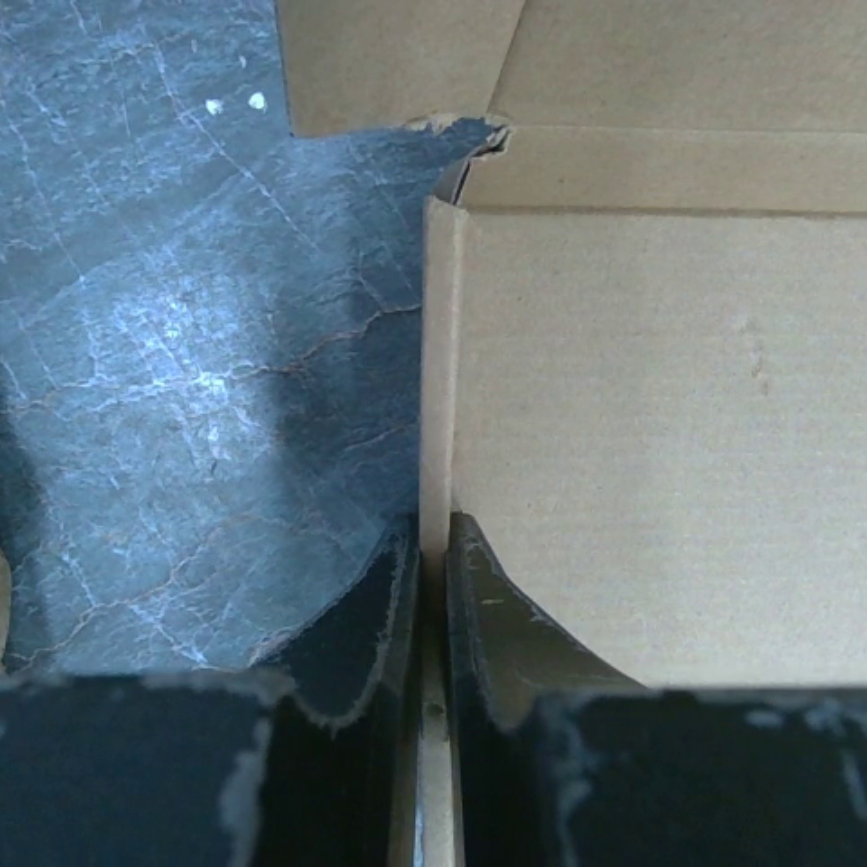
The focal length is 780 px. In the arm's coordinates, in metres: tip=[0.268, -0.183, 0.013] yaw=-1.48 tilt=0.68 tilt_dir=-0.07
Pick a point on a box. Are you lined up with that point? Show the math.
Box: at (811, 311)
Going straight down, the gripper lands at: (432, 528)
Error right in the image ≈ 0.074 m
Error up in the image ≈ 0.040 m
Image right, in the arm's axes = (cos(yaw), sin(yaw)) = (cos(-1.48), sin(-1.48)) = (0.091, -0.996)
Image up, in the arm's axes = (-sin(yaw), cos(yaw)) = (0.996, 0.091)
Move = error right · image right + error up · image up = 0.074 · (0.091, -0.996) + 0.040 · (0.996, 0.091) = (0.047, -0.070) m
Target = tip + move = (0.268, -0.183) + (0.047, -0.070) = (0.315, -0.253) m
Length of the move = √(0.047² + (-0.070)²) = 0.084 m
Lined up (within 0.02 m)? 0.084 ≥ 0.02, so no
